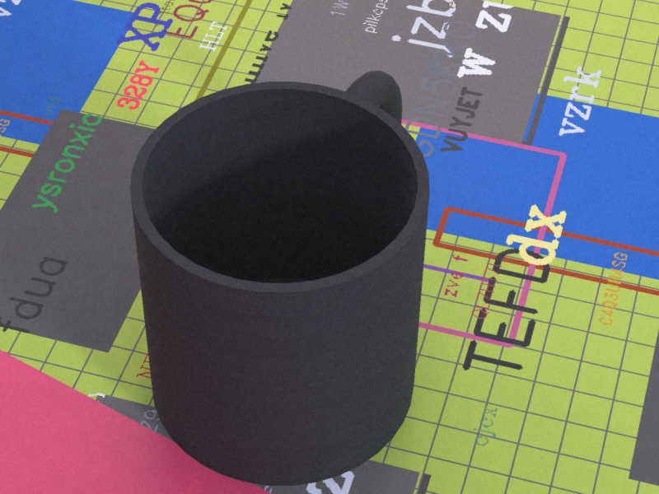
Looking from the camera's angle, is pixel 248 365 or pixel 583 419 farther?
pixel 583 419

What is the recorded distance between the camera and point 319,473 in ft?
1.45

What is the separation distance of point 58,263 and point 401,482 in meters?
0.13

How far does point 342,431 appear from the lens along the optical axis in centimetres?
43.3

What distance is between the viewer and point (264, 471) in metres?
0.44

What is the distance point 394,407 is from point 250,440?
0.140 ft

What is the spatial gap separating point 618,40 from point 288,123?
0.584 ft

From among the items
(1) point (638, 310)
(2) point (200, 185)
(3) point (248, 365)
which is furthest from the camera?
(1) point (638, 310)

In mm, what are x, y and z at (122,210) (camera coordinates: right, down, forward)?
(-66, -12, 516)

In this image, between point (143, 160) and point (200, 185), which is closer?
point (143, 160)

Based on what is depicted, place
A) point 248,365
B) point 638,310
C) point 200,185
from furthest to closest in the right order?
point 638,310 > point 200,185 > point 248,365

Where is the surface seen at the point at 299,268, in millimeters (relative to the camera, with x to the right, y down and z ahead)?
(-9, 7, 488)

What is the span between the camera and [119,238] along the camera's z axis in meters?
0.51

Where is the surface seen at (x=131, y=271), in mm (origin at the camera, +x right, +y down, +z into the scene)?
(-61, 7, 498)

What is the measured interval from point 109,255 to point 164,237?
2.42 inches

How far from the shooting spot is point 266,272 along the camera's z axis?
0.49 m

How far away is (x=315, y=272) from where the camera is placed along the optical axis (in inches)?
19.19

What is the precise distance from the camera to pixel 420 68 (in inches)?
22.21

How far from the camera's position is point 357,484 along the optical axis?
0.45 meters

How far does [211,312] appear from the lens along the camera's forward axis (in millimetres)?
397

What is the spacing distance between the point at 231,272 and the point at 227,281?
9.5cm

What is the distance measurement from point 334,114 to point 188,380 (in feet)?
0.27
